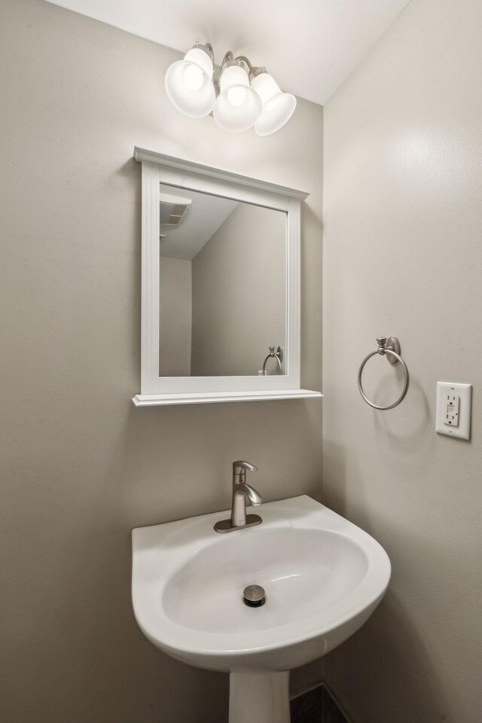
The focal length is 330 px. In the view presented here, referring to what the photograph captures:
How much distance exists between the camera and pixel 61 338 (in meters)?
0.90

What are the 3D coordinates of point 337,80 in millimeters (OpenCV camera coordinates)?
(328, -959, 1144)

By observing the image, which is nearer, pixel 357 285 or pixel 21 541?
pixel 21 541

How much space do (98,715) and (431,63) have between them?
6.34 ft

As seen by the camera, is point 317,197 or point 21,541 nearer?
point 21,541

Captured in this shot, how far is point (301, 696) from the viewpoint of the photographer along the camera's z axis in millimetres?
1147

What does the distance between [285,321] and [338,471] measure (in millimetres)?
560

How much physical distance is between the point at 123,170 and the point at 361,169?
732 mm

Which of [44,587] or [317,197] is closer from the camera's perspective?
[44,587]

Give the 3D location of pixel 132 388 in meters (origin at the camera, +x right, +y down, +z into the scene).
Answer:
(-0.31, 0.08, 0.97)

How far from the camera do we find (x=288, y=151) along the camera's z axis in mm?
1185

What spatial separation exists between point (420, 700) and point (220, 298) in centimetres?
120

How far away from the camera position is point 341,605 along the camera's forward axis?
680mm

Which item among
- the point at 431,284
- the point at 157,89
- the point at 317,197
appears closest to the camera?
the point at 431,284

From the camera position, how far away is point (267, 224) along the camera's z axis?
1.15 meters

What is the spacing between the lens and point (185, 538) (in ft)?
3.05

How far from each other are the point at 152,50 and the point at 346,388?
120cm

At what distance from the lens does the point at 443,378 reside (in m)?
0.82

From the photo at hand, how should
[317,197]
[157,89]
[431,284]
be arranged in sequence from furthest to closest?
[317,197], [157,89], [431,284]

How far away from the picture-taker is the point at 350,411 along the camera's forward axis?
1120mm

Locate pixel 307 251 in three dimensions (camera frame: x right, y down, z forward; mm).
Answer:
(245, -406, 1230)

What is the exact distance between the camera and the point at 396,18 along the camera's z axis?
94 cm

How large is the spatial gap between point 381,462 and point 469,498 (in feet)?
0.86
